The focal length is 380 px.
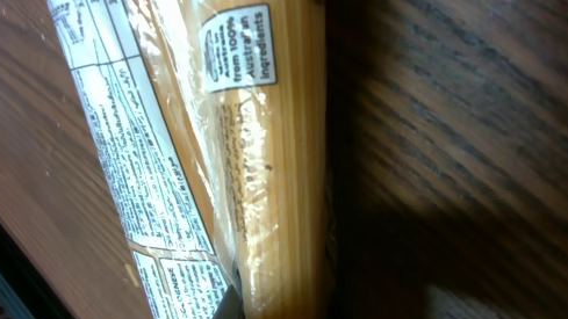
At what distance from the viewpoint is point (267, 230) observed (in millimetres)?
65

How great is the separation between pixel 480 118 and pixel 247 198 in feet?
0.163

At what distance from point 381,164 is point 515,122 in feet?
0.098

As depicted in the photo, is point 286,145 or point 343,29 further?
point 343,29

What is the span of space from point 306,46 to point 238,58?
0.011m

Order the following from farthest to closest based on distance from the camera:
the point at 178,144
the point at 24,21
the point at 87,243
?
the point at 87,243 > the point at 24,21 > the point at 178,144

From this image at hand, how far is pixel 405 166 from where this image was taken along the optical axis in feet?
0.291

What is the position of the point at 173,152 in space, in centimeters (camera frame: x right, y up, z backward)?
(-3.3, 0.2, -11.2)

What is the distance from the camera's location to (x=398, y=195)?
9.2 centimetres

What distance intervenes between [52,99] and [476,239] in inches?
7.38

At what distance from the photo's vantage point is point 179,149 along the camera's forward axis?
0.362ft

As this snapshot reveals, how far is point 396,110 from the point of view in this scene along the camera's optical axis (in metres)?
0.086

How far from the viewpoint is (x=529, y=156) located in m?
0.073

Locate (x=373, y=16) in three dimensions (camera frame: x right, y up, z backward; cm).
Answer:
(1.9, 3.1, -8.2)

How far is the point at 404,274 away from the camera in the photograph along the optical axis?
0.323 feet

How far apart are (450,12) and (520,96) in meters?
0.021

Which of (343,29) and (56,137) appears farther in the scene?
(56,137)

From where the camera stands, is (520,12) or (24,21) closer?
(520,12)

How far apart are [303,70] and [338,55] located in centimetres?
2.9

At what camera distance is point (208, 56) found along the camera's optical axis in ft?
0.218

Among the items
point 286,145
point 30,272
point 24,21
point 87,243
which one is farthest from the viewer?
point 30,272

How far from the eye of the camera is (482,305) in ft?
0.291

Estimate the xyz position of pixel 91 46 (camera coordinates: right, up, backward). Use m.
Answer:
(-0.059, 0.034, -0.115)
